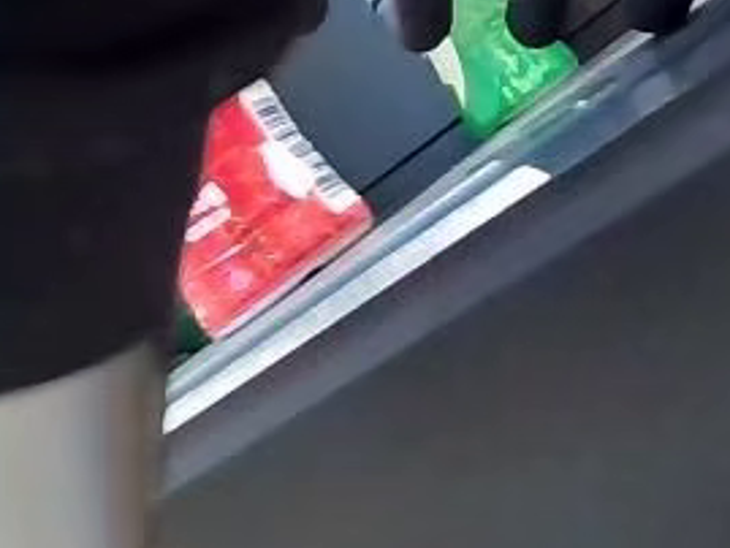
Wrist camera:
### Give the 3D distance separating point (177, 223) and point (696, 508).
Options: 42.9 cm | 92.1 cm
42.9 cm

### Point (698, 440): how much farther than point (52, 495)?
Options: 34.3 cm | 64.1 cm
34.3 cm

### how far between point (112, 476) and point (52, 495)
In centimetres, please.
0.5 cm.

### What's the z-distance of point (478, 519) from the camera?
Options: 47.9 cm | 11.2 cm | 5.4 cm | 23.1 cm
47.9 cm

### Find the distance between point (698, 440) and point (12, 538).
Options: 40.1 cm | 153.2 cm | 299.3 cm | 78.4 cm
40.1 cm

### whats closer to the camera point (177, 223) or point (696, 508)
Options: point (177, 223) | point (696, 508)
point (177, 223)

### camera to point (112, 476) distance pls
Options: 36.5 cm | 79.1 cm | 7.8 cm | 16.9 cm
7.8 cm

